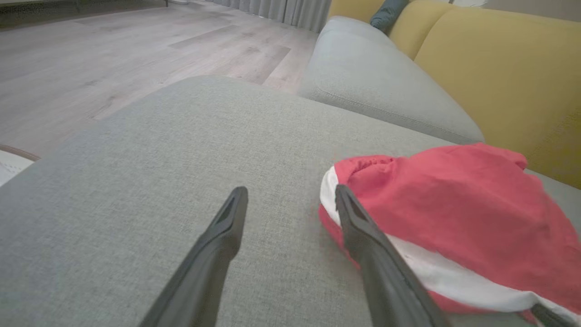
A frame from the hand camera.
### Looking at this photo, is the point at <436, 207> farther from the camera than the point at <107, 103>?
no

### Range to the point at <63, 213>? In cm, please.
I'd say 17.1 cm.

### How far is the point at <138, 83> from me, looking through this camera? In cm, please.
About 107.1 cm from the camera.

### Please report the distance between the lens and the point at <448, 229>. In cm, please.
Close to 18.5 cm.

### The point at <228, 186> is less than 41 cm from camera, true?
yes

